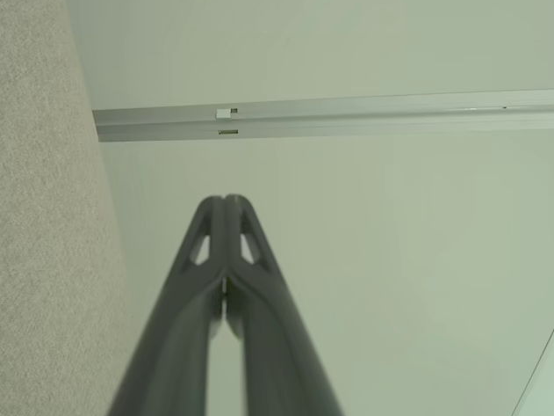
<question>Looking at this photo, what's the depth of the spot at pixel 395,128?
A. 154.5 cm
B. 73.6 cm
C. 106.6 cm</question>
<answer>B</answer>
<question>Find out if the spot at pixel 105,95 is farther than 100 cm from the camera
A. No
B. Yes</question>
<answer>A</answer>
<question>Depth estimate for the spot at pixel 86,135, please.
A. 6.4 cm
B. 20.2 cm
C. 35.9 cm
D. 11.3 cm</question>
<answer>C</answer>
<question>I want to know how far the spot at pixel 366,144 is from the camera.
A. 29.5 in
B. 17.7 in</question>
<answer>A</answer>
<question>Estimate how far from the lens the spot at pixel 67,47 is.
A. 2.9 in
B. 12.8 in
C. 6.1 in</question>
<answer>B</answer>
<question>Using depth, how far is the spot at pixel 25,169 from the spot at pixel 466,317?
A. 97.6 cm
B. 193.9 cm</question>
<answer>A</answer>
